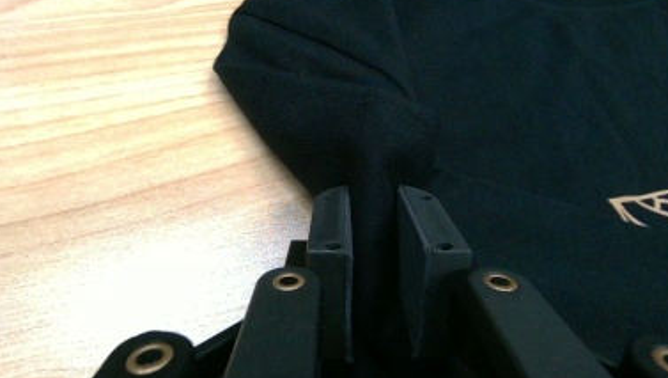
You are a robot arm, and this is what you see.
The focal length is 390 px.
(1) I want to know how far point (204, 36) is from the camera.
Solution: about 0.161 m
(2) is point (606, 217) nearer to camera compared to point (613, 41)
Write 1 for yes and 0 for no.
Solution: 1
(3) What is the depth value of point (61, 148)?
Solution: about 0.123 m
(4) For this image, determine the depth of point (341, 226).
Solution: about 0.080 m
(5) I'd like the distance from the camera to point (233, 233).
Solution: about 0.113 m
(6) How far into the scene is point (179, 22), counting from the camera?
Solution: about 0.164 m
(7) Tell me the distance between point (204, 36) and point (233, 233).
Solution: about 0.094 m
